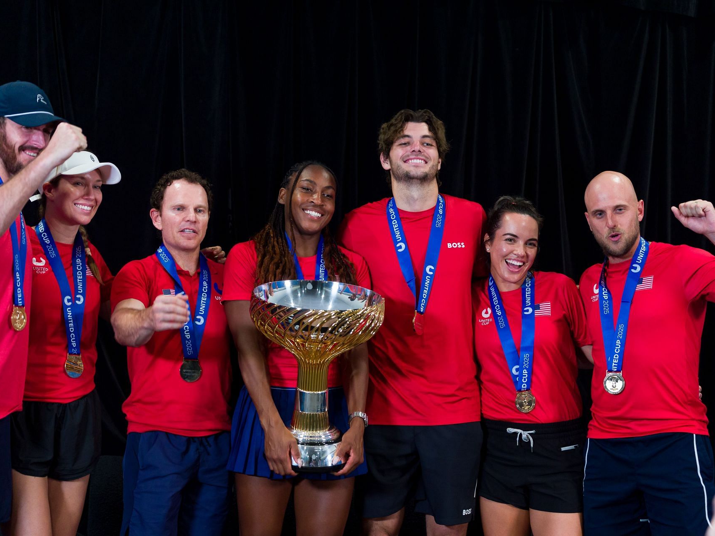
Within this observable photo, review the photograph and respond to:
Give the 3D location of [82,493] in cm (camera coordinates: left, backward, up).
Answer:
(111, -273, -91)

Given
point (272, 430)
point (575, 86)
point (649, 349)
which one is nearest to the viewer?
point (272, 430)

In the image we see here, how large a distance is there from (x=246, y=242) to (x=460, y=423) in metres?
1.19

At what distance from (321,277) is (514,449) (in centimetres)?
110

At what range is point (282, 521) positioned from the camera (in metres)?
2.74

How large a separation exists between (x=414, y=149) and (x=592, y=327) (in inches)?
44.4

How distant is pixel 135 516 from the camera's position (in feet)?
8.46

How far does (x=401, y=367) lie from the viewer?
296 cm

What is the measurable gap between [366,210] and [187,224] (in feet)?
2.82

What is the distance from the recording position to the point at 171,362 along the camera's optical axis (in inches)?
106

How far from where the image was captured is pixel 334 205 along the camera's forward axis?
2928 mm

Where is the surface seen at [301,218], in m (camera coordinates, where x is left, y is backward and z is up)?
(0.23, -2.85, 0.21)

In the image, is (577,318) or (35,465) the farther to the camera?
(577,318)

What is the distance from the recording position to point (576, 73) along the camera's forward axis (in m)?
4.16

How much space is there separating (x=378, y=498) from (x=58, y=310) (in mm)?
1550

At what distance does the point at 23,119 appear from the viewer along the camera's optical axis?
2.42m

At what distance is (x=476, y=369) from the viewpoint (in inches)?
122

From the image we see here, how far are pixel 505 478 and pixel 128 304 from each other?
172 centimetres

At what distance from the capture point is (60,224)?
9.21 feet

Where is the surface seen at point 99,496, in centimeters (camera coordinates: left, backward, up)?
(137, -361, -121)

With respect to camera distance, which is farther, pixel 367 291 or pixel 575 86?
pixel 575 86

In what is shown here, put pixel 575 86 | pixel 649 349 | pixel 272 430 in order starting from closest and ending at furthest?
1. pixel 272 430
2. pixel 649 349
3. pixel 575 86
